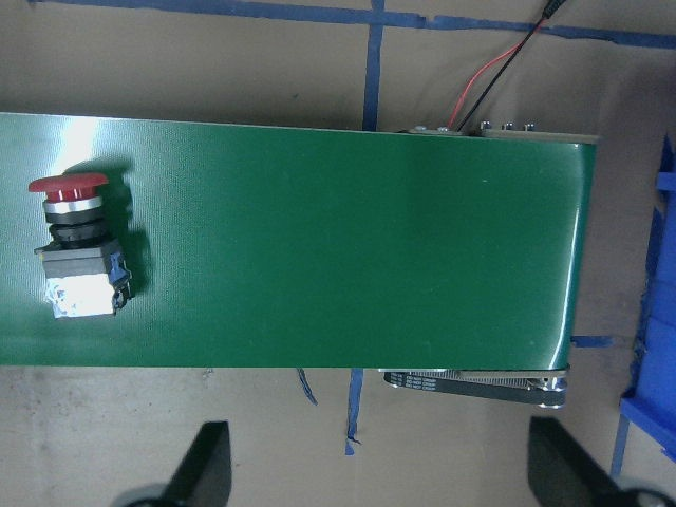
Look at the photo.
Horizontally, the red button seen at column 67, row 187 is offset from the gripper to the left.
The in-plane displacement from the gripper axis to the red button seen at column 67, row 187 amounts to 6.3 in to the left and 3.2 in up.
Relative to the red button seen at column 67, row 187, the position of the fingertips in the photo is lower.
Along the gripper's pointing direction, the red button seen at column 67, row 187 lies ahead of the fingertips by 4.5 in.
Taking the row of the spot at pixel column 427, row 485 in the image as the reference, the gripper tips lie above it.
